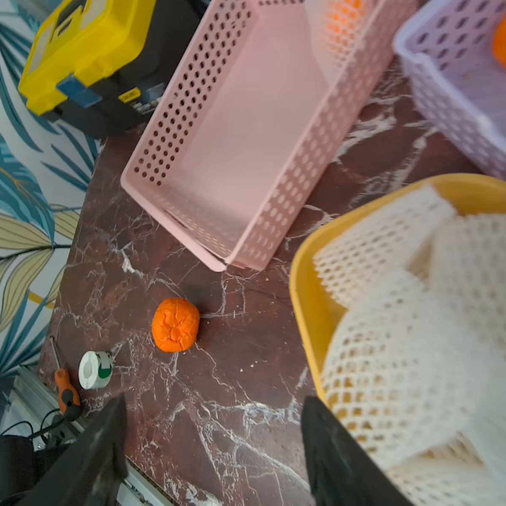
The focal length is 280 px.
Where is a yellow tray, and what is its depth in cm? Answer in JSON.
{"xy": [476, 194], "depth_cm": 19.4}
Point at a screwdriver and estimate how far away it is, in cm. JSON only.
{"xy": [68, 396], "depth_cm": 48.2}
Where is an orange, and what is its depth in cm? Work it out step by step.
Pixel: (175, 322)
Endpoints: (152, 321), (198, 329)
Apparent size = √((198 − 152)² + (329 − 321)²) = 47 px
True size ≈ 5.7 cm
Depth = focal length × true size ÷ apparent size = 280 × 5.7 ÷ 47 = 34.0 cm
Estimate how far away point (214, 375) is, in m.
0.352
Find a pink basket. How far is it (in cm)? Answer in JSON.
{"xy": [282, 67], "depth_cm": 40.1}
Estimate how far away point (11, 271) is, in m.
0.631
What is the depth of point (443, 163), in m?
0.260
